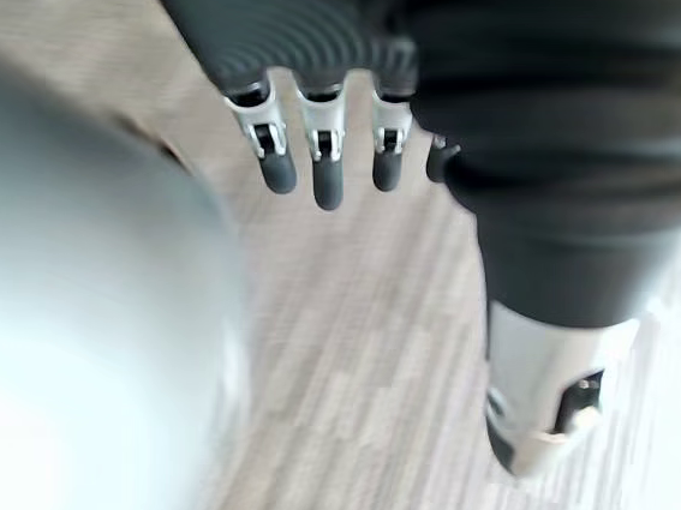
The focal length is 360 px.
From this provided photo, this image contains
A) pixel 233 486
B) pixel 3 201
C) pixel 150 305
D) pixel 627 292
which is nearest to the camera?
pixel 627 292

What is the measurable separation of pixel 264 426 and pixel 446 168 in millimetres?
654

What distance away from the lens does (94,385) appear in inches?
3.73

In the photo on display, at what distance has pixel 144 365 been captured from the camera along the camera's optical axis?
0.358 feet

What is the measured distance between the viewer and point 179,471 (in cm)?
11.4

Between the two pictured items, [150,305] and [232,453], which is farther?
[232,453]

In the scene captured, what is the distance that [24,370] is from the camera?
85mm

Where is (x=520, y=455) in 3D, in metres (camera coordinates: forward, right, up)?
(0.096, 0.049, -0.055)

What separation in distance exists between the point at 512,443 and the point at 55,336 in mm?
119

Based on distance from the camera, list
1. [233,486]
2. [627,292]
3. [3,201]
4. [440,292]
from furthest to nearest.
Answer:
[440,292] → [233,486] → [3,201] → [627,292]

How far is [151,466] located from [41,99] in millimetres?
116

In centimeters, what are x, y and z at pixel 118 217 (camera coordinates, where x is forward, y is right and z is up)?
(11.4, -6.6, 1.1)

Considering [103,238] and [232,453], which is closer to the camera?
[103,238]

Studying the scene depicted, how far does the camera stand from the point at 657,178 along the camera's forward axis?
0.049 meters

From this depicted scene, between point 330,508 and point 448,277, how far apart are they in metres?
0.537

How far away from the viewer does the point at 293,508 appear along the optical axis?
64.1cm

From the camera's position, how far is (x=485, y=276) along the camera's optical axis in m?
0.077

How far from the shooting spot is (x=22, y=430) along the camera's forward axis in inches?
3.25

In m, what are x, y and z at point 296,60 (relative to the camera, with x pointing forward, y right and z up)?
(0.074, -0.009, 0.039)

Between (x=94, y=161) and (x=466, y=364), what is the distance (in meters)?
0.892

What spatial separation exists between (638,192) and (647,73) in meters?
0.015

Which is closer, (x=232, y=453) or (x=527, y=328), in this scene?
(x=527, y=328)

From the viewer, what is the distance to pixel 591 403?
74 mm
